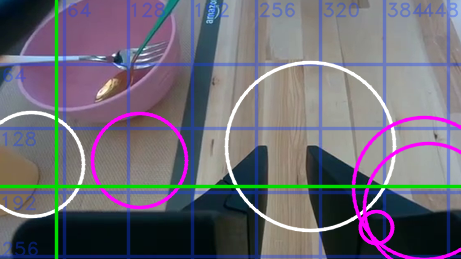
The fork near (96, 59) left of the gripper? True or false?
true

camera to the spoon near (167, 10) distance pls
It's roughly 26.1 centimetres from the lens.

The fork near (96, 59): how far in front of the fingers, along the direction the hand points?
19.4 centimetres from the fingertips.

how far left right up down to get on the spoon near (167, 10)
Move the gripper 10.5 centimetres left and 6.1 centimetres up.

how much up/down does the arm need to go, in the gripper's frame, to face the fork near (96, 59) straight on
A correction of 1.1 centimetres up.

